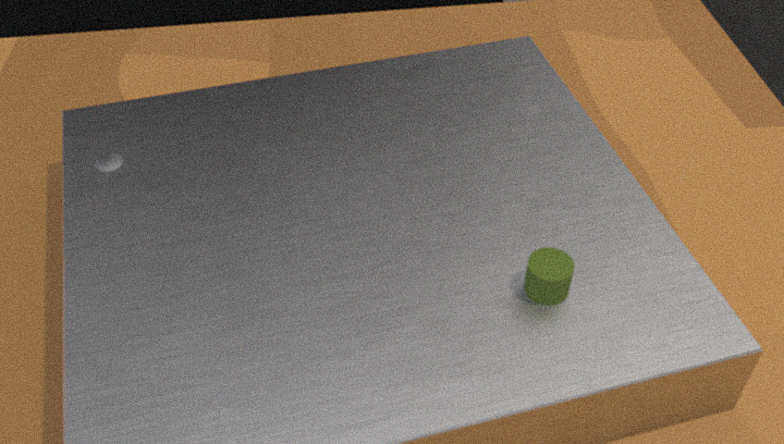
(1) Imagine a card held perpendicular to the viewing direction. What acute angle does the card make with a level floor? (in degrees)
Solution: 46 deg.
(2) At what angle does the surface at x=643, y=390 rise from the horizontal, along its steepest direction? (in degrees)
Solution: 90 deg.
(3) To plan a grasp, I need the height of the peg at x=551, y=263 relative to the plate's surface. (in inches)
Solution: 0.4 inches.
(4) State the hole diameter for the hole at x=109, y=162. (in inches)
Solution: 0.3 inches.
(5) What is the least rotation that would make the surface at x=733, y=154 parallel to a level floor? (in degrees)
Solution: 0 deg.
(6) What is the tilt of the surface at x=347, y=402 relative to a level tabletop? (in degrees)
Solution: 0 deg.
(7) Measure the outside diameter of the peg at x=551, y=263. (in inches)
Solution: 0.5 inches.
